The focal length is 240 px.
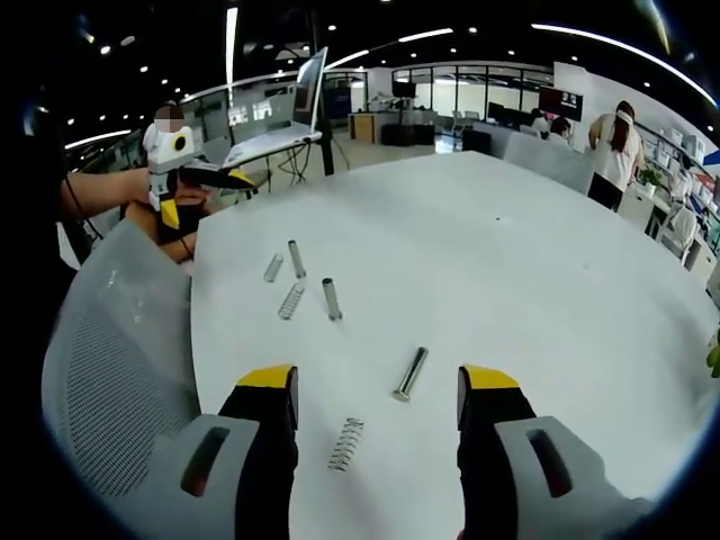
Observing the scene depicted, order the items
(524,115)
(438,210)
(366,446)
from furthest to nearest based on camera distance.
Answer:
(524,115) > (438,210) > (366,446)

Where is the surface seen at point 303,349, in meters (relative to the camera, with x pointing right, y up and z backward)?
(-0.072, -0.092, -0.242)

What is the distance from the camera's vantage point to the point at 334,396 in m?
0.199

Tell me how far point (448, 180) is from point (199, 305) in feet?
2.230

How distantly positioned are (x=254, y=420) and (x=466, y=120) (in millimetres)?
5730

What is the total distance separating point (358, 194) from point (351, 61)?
6.050 metres

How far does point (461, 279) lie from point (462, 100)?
5882 mm

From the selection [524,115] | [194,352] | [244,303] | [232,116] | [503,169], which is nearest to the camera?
[194,352]

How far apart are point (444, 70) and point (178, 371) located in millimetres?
6535

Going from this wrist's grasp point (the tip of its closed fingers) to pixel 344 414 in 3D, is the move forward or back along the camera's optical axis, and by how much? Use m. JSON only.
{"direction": "forward", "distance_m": 0.058}

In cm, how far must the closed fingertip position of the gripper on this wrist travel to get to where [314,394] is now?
11.3

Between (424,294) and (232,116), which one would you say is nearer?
(424,294)

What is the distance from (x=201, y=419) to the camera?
0.052 meters

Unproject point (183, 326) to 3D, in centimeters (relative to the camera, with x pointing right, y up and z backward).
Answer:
(-27.5, -9.2, -26.5)

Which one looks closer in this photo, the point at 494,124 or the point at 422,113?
the point at 494,124

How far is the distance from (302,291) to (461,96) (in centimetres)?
602.2

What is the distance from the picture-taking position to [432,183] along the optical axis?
622mm

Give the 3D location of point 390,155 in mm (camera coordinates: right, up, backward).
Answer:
(368, 1896, -3832)

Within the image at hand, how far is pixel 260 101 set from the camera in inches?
158.35

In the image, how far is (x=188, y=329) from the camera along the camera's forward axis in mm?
271

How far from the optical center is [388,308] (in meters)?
0.284

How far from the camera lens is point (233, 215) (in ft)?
1.786

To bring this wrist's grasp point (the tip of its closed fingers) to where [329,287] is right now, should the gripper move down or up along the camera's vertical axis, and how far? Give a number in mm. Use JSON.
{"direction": "up", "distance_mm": 39}

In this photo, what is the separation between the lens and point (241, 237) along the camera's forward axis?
0.442 metres

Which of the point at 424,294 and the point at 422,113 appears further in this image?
the point at 422,113

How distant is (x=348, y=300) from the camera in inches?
11.70

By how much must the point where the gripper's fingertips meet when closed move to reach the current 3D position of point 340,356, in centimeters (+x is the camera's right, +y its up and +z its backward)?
(-3.5, -3.3, -11.0)
